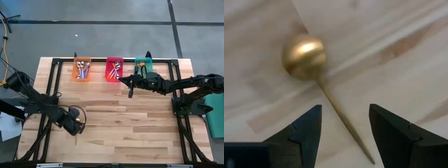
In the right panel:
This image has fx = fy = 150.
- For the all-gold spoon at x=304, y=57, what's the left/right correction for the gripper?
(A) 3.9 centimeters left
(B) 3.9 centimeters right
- A
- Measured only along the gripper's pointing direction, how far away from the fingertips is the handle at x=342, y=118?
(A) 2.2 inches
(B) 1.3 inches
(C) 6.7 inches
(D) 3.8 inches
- A
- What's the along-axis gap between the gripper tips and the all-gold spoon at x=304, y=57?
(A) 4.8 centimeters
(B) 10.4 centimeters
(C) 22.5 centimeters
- A
